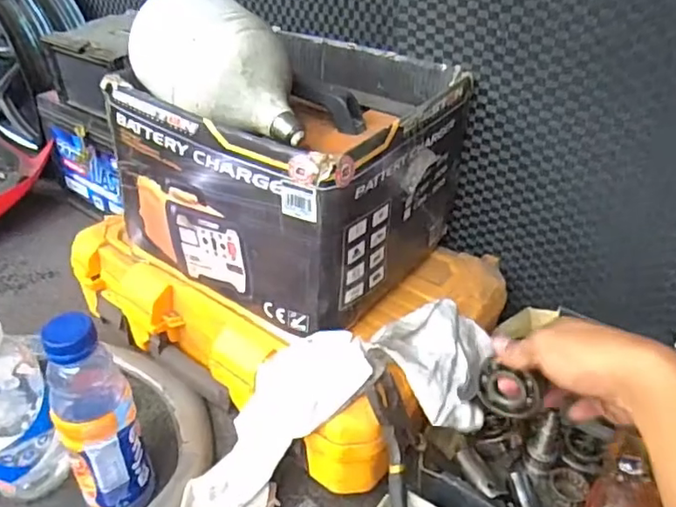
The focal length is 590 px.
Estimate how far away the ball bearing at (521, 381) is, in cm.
50.2
